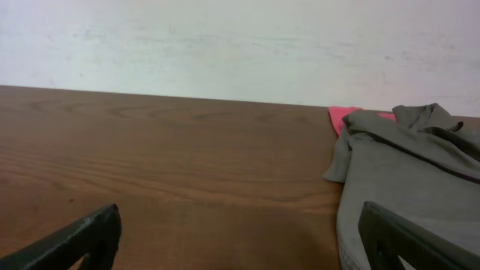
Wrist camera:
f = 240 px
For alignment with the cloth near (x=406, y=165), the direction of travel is right.
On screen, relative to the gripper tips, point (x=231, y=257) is lower.
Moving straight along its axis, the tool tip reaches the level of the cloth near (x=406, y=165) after 214 mm.
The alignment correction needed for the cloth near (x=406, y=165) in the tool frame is 230 mm to the right and 106 mm down.
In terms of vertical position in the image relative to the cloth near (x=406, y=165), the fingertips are further down.
